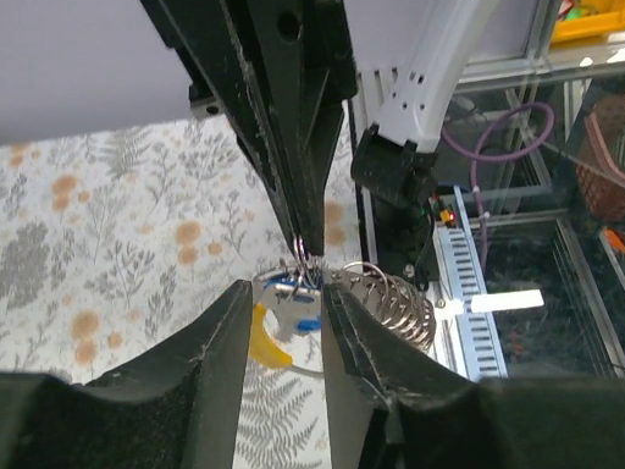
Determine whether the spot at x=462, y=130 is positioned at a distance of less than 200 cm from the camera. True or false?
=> true
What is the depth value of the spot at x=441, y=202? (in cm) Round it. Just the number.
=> 64
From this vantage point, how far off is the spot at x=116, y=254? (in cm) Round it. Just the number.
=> 67
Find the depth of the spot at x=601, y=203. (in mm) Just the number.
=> 604
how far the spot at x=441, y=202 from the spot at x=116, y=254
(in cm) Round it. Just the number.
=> 46
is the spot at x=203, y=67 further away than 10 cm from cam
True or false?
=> true
